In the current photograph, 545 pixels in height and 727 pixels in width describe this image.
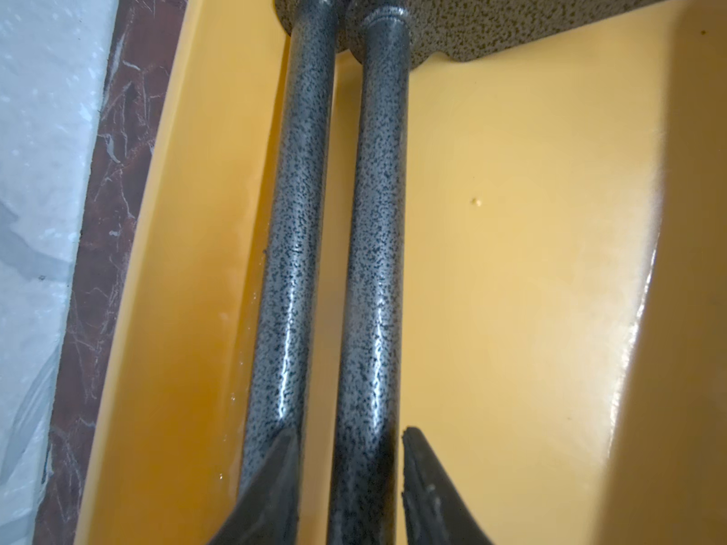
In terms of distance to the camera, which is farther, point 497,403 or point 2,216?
point 2,216

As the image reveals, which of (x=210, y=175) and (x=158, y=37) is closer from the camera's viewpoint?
(x=210, y=175)

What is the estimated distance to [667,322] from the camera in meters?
0.129

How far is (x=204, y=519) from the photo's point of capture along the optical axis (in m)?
0.164

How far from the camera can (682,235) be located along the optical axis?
0.130m

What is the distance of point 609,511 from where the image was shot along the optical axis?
0.130 metres

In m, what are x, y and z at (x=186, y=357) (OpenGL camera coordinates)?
(-0.084, -0.038, -0.141)

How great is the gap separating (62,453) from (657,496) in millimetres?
358

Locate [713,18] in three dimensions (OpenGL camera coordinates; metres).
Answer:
(0.145, 0.099, -0.133)

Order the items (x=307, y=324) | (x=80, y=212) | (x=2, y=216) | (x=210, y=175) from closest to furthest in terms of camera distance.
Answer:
(x=307, y=324)
(x=210, y=175)
(x=2, y=216)
(x=80, y=212)

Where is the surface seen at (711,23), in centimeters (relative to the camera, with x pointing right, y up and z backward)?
(14.5, 9.7, -13.3)

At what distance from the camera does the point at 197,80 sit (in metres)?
0.124

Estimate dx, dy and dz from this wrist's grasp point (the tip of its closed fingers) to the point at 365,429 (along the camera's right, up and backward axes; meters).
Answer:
(0.005, 0.004, -0.001)

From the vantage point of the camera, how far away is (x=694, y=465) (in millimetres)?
123

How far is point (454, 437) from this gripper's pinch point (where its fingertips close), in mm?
73

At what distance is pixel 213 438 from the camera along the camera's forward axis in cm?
16.3

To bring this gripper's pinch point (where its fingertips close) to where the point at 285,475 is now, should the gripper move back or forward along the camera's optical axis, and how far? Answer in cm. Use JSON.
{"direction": "back", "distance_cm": 2.0}

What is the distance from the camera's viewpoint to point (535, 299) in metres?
0.142

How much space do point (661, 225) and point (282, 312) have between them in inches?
6.23

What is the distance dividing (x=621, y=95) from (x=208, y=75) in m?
0.181

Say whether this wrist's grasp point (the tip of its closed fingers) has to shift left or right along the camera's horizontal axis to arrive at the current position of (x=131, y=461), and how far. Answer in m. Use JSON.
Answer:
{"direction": "left", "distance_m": 0.094}

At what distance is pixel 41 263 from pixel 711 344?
1.377 ft

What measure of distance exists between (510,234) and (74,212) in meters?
0.342

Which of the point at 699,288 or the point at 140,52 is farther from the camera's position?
the point at 140,52

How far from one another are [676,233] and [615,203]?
0.079 ft

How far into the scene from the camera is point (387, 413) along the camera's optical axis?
99mm

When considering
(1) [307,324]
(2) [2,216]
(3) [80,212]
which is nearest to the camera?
(1) [307,324]
